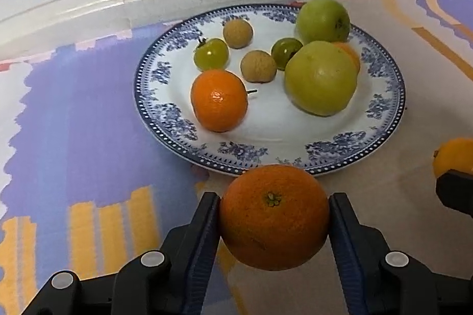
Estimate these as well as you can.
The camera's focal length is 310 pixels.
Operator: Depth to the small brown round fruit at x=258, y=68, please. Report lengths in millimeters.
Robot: 237 mm.
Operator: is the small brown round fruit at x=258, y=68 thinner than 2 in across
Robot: Yes.
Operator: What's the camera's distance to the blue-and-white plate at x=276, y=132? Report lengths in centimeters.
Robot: 21.1 cm.
